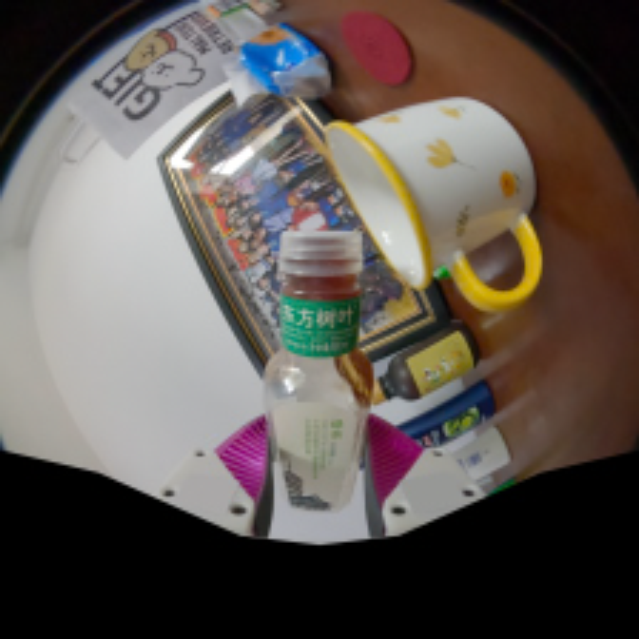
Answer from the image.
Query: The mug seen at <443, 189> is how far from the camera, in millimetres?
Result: 71 mm
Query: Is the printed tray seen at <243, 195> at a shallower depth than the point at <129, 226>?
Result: yes
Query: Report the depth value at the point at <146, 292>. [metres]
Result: 0.496 m
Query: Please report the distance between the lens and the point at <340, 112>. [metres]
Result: 0.273 m
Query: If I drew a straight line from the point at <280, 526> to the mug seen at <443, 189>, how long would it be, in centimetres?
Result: 86.4 cm
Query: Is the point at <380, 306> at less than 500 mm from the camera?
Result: yes
